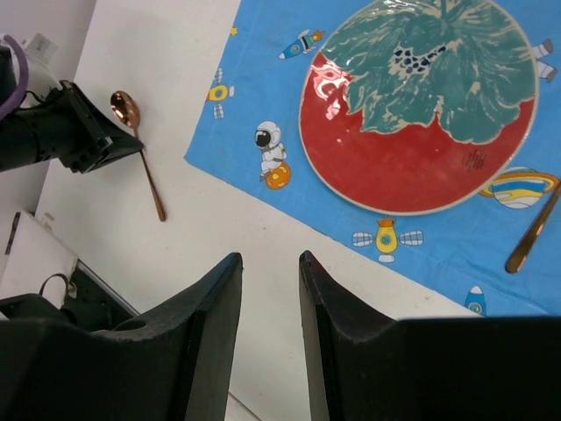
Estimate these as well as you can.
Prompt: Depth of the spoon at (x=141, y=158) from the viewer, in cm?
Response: 52.6

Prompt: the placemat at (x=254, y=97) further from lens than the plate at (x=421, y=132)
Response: Yes

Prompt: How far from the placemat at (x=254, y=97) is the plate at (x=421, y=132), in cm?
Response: 20.7

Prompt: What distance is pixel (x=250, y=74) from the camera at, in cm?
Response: 43.7

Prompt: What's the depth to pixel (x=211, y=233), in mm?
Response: 464

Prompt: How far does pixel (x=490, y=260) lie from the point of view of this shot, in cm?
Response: 31.3

